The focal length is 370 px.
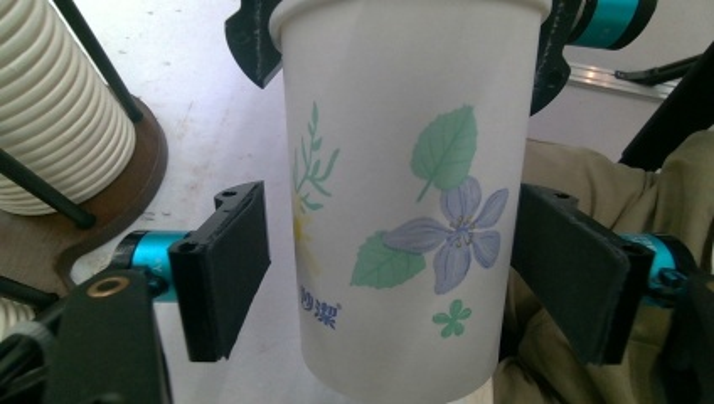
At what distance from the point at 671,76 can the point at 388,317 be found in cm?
142.8

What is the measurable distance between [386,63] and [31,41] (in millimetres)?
142

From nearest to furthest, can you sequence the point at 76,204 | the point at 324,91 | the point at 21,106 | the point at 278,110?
the point at 324,91 < the point at 21,106 < the point at 76,204 < the point at 278,110

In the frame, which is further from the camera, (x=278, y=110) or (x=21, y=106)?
(x=278, y=110)

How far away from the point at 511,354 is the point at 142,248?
32.0 cm

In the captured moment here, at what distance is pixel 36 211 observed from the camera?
0.554 ft

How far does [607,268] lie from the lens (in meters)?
0.06

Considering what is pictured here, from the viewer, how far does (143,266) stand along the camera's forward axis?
0.253 feet

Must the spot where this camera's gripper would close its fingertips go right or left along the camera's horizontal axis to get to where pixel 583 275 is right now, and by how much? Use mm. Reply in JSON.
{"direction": "right", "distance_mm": 32}

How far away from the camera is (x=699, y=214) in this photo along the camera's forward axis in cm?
24.6

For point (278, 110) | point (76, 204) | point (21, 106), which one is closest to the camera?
point (21, 106)

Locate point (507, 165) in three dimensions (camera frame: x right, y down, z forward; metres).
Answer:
(0.026, -0.006, 0.063)

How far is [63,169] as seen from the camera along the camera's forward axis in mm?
155

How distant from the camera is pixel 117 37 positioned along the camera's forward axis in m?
0.25

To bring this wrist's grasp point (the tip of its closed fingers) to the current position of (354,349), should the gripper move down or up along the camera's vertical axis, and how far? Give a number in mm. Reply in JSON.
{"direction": "down", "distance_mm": 19}

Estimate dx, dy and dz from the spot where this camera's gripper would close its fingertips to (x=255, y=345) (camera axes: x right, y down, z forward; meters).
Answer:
(-0.055, 0.056, 0.047)

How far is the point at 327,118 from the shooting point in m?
0.06

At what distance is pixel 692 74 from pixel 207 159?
1.405 feet

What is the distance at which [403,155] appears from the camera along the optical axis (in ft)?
0.18

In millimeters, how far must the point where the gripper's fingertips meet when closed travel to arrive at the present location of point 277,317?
84

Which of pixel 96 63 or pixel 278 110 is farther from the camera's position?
pixel 278 110

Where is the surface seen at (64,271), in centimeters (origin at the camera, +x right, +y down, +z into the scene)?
(-13.5, 3.2, 16.7)

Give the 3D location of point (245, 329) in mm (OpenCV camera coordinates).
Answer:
(-50, 57, 164)

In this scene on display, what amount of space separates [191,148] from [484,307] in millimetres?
190

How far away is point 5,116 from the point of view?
128 mm

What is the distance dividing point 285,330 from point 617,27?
15.7 cm

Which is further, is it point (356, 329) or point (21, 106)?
point (21, 106)
